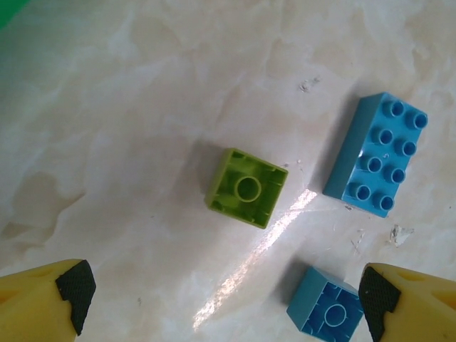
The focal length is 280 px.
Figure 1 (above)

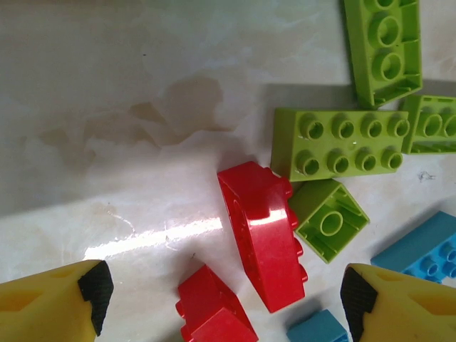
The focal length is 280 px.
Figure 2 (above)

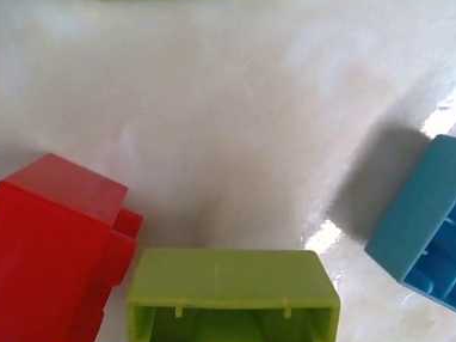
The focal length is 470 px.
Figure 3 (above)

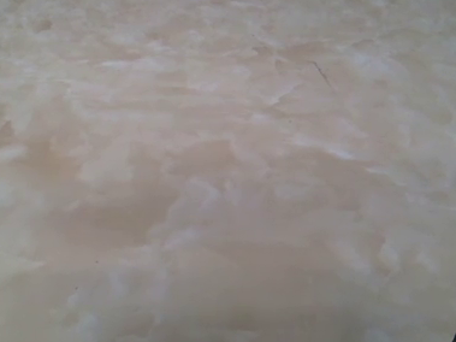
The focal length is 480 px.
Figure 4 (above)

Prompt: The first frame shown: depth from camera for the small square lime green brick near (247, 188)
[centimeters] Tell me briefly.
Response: Looks like 14.5 cm.

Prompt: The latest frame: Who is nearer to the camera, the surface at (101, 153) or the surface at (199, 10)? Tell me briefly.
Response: That would be the surface at (101, 153).

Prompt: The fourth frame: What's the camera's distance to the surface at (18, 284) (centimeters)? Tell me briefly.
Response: Roughly 19.4 cm from the viewpoint.

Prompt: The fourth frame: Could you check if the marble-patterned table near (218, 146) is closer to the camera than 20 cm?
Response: no

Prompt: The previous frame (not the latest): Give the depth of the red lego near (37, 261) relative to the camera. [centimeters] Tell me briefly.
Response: Depth: 7.8 cm.

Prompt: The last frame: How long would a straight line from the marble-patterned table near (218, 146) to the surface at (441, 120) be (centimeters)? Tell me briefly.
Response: They're about 13.5 cm apart.

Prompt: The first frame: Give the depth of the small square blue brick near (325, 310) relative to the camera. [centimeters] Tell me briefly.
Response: It's 15.2 cm away.

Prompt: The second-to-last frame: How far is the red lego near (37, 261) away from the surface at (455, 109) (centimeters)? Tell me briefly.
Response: Estimated: 9.7 cm.

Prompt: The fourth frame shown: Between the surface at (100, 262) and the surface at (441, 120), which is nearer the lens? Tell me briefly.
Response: the surface at (100, 262)

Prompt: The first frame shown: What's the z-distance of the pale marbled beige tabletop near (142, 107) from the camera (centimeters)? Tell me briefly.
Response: Approximately 14.7 cm.

